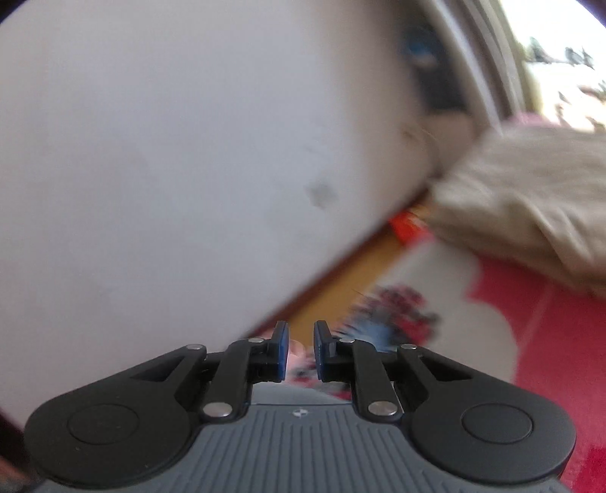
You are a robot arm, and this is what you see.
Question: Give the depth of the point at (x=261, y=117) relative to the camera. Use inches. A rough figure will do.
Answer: Roughly 30 in.

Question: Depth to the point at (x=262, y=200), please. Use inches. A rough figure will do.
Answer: Roughly 33 in.

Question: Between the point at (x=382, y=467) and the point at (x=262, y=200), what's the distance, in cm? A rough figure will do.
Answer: That's roughly 85 cm.

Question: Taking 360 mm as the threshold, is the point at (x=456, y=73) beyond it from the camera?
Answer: Yep.

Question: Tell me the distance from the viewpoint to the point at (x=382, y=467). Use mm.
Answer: The point at (x=382, y=467) sits about 41 mm away.

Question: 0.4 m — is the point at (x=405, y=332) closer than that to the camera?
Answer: Yep.

